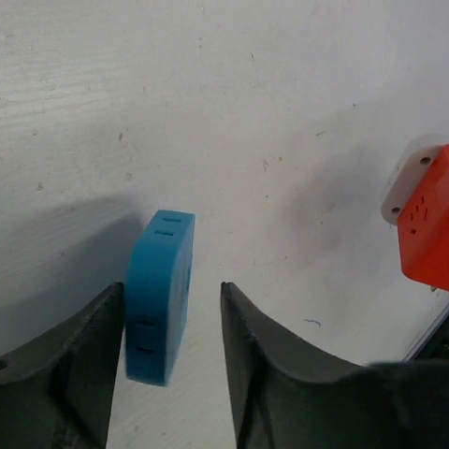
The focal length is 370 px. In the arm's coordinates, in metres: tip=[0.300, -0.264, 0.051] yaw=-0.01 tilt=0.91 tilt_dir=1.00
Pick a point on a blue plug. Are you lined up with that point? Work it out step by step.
Blue plug: pixel (157, 278)
Spot straight below the gripper: (174, 287)
Error right in the image: about -0.016 m
Error up in the image: about 0.009 m
Image right, in the arm's axes = (cos(yaw), sin(yaw)) = (cos(-0.01), sin(-0.01)) = (1.000, -0.010)
Image up, in the arm's axes = (-sin(yaw), cos(yaw)) = (0.010, 1.000)
Move = error right * image right + error up * image up = -0.016 * (1.000, -0.010) + 0.009 * (0.010, 1.000) = (-0.016, 0.009) m
Target = tip + move = (0.300, -0.264) + (-0.016, 0.009) = (0.284, -0.255) m
Length of the move = sqrt((-0.016)^2 + 0.009^2) = 0.018 m
Lined up (within 0.02 m)? 0.018 < 0.02, so yes
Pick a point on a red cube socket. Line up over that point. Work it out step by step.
Red cube socket: pixel (442, 220)
Spot straight below the gripper: (174, 287)
Error right in the image: about 0.129 m
Error up in the image: about 0.025 m
Image right, in the arm's axes = (cos(yaw), sin(yaw)) = (cos(-0.01), sin(-0.01)) = (1.000, -0.010)
Image up, in the arm's axes = (-sin(yaw), cos(yaw)) = (0.010, 1.000)
Move = error right * image right + error up * image up = 0.129 * (1.000, -0.010) + 0.025 * (0.010, 1.000) = (0.129, 0.024) m
Target = tip + move = (0.300, -0.264) + (0.129, 0.024) = (0.429, -0.240) m
Length of the move = sqrt(0.129^2 + 0.024^2) = 0.131 m
Lined up already (within 0.02 m)? 0.131 >= 0.02, so no
